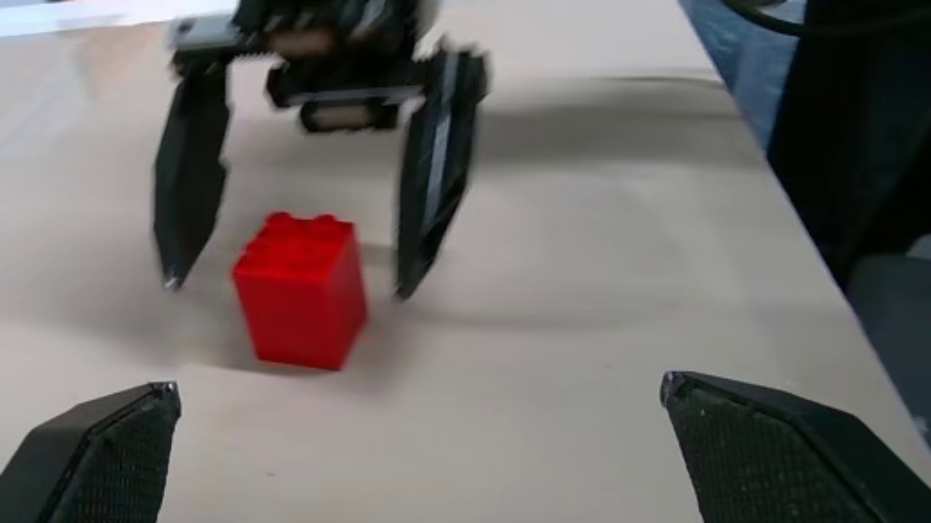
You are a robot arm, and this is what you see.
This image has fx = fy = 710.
the red cube aperture needed - 1.7 in
